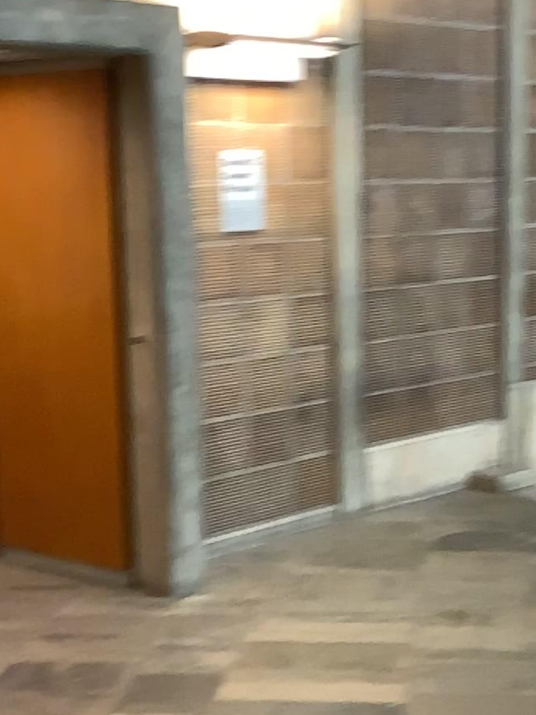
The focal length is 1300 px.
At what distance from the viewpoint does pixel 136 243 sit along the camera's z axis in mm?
4977

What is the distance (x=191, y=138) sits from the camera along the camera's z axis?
16.3ft

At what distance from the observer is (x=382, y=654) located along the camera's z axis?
14.3ft

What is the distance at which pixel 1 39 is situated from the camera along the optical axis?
4.38 m

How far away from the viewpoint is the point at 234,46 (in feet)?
16.4

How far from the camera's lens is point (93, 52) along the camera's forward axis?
4.71 meters

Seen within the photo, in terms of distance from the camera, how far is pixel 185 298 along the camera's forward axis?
4989mm

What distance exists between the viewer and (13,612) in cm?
496

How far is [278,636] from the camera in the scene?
4565 millimetres
